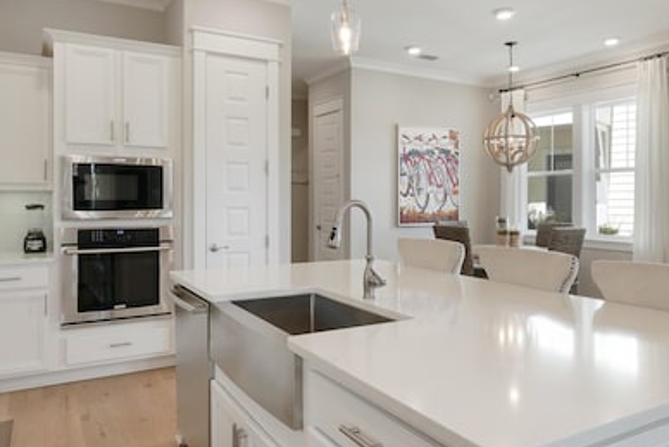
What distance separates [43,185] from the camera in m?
3.64

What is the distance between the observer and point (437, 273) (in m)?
2.57

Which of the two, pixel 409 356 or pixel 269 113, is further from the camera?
pixel 269 113

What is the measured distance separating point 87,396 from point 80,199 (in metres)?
1.26

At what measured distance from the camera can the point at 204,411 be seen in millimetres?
2261

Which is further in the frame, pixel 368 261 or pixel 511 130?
pixel 511 130

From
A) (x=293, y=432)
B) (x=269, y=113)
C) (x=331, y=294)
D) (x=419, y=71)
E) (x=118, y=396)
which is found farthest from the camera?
(x=419, y=71)

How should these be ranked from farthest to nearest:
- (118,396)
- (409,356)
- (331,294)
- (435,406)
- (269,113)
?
(269,113)
(118,396)
(331,294)
(409,356)
(435,406)

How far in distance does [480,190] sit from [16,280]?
534cm

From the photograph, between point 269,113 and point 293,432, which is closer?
point 293,432

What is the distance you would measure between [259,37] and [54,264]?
220 cm

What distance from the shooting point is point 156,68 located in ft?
12.2

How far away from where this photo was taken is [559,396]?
99cm

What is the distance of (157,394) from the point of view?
3441 millimetres

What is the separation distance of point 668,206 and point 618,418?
479 cm

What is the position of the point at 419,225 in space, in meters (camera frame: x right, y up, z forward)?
(1.05, -0.01, 6.43)

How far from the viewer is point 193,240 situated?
3860 mm

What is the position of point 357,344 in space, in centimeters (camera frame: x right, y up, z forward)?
(6, -30, 134)

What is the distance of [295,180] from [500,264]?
5269 millimetres

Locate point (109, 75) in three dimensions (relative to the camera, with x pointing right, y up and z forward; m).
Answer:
(-1.55, 1.03, 3.60)

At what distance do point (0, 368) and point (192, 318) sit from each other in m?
1.88

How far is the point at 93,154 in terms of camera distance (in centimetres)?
357

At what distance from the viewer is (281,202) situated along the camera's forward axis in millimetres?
4217
